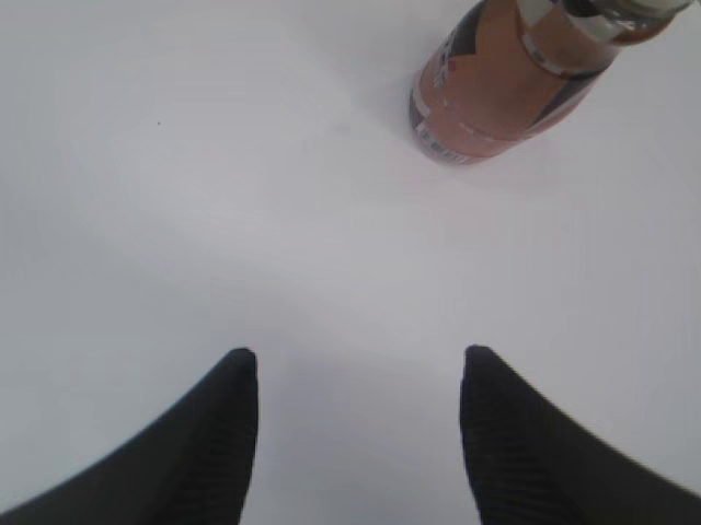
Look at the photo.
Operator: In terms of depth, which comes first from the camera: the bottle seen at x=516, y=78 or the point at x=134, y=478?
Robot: The nearer one is the point at x=134, y=478.
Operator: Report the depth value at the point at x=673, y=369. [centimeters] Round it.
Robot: 29 cm.
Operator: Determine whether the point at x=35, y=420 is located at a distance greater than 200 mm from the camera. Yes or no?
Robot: Yes.
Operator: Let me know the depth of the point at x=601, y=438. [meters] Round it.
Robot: Roughly 0.29 m.
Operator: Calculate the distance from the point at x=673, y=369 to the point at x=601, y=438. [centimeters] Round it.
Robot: Close to 5 cm.
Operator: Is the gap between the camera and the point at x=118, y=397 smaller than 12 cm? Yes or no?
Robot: No.
